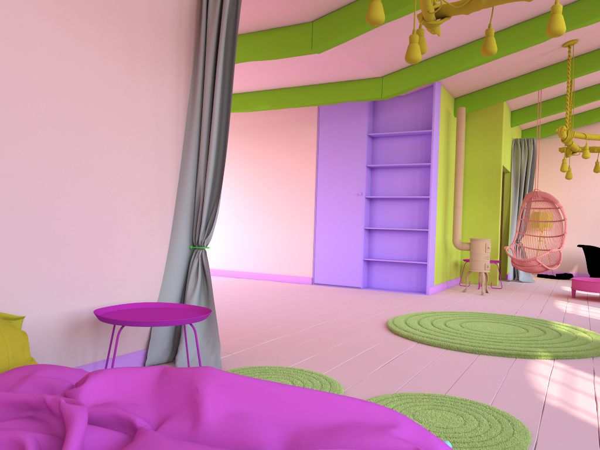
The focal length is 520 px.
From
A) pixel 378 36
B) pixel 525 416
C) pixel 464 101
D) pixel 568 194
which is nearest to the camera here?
pixel 525 416

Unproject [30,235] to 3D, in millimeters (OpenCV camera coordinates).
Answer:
(-1343, 24, 2586)

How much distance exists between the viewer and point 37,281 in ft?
8.62

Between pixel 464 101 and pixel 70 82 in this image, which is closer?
pixel 70 82

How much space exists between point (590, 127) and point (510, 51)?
20.6ft

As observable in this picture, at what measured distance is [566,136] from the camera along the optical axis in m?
6.93

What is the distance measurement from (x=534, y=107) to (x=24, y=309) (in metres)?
9.53

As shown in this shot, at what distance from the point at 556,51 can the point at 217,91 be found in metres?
5.83

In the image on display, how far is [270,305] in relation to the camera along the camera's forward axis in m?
5.98

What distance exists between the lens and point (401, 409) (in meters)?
2.59

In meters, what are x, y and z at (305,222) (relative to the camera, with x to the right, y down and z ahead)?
(0.09, -0.14, 8.31)

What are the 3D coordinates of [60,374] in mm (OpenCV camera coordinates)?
(-811, 485, 1761)

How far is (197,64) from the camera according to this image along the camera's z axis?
3573 mm

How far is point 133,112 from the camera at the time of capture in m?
3.15

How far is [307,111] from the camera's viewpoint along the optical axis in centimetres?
831

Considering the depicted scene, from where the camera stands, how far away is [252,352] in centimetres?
376

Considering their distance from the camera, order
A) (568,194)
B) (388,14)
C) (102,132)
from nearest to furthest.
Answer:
(102,132) → (388,14) → (568,194)

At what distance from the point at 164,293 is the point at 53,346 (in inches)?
32.0

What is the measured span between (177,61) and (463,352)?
2964 mm

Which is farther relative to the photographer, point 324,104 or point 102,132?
point 324,104

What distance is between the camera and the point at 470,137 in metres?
9.23

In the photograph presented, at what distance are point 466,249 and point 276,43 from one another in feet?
14.3
